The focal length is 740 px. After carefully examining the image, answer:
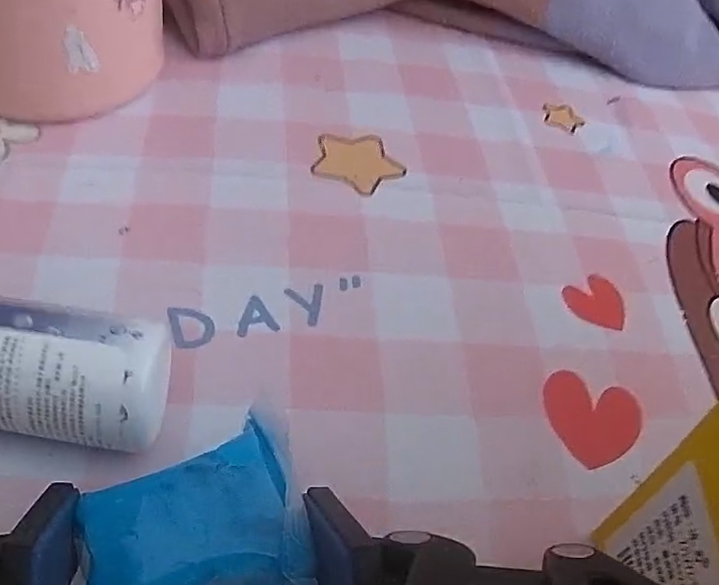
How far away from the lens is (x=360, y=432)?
203 mm

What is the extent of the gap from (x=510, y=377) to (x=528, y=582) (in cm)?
13.4

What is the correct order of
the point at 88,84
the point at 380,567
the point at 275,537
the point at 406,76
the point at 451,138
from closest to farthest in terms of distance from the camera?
1. the point at 380,567
2. the point at 275,537
3. the point at 88,84
4. the point at 451,138
5. the point at 406,76

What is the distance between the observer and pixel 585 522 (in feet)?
0.65

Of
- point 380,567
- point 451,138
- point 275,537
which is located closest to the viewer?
point 380,567

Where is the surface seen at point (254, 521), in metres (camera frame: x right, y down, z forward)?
(-0.017, 0.039, 0.124)

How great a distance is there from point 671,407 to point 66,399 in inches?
7.25

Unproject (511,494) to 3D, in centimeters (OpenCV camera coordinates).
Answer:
(4.3, 5.4, 19.9)

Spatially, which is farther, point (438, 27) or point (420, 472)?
point (438, 27)

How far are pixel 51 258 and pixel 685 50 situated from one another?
0.34 metres

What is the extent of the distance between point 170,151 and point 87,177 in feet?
0.11

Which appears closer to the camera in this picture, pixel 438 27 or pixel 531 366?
pixel 531 366

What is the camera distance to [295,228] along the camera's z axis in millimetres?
252

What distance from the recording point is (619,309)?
255mm

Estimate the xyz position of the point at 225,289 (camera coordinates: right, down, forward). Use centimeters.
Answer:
(-4.1, -0.1, 22.9)

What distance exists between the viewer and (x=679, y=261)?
0.918 ft

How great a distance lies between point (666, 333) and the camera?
252 mm

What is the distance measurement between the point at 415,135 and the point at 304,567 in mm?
211

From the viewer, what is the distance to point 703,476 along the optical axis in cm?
14.9

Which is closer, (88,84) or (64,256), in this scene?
(64,256)

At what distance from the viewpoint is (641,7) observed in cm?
35.6

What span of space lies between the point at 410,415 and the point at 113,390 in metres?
0.09

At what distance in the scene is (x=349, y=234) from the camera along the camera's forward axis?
0.26 meters
